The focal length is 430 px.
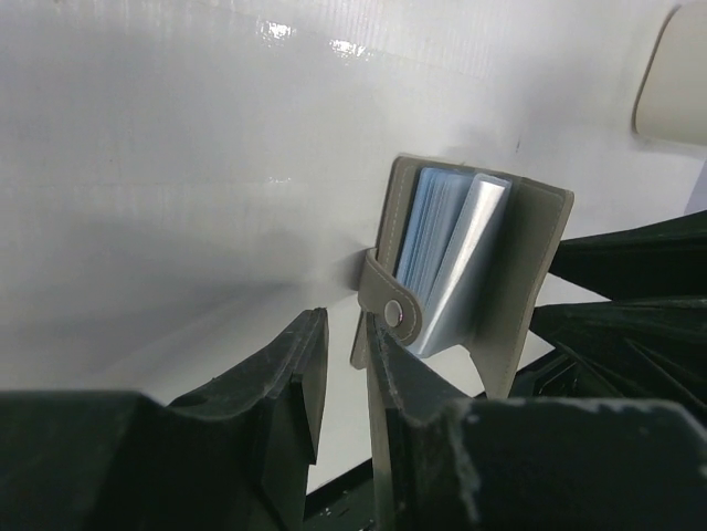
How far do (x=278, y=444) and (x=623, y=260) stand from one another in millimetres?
179

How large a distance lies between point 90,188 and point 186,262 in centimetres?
3.5

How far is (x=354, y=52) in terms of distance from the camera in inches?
5.89

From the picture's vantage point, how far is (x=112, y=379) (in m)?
0.135

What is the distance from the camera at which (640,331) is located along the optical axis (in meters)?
0.160

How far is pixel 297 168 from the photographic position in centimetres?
15.2

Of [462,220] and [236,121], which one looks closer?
[236,121]

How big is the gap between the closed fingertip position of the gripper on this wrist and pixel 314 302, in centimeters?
3.4

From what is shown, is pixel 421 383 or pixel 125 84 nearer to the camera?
pixel 421 383

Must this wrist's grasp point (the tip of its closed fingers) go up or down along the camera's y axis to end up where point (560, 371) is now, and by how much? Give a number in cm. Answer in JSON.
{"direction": "down", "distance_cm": 9.1}

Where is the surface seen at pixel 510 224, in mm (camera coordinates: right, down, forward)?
(70, -19, 194)

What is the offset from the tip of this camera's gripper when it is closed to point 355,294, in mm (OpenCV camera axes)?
(4, -4, 47)

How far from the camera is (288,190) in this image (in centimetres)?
15.3

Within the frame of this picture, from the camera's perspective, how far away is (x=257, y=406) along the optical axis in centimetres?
6.9

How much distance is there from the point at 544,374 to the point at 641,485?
43.4cm

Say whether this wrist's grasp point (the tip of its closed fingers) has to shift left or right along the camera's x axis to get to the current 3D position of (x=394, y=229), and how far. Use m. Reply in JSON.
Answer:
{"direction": "right", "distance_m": 0.022}

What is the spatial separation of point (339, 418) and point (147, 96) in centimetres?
17.4

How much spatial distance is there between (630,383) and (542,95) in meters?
0.159

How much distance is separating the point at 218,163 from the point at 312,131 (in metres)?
0.036

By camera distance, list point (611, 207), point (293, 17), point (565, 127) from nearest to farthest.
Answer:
point (293, 17) → point (565, 127) → point (611, 207)

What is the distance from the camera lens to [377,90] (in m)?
0.162

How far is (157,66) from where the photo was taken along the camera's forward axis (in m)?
0.112

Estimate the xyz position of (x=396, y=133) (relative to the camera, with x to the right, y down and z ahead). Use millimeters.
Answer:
(16, -55, 177)

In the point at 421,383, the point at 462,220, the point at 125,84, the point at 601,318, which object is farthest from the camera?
the point at 462,220

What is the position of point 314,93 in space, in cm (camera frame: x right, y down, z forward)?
(-1.4, -5.8, 14.5)

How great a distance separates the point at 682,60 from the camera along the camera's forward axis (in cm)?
31.0
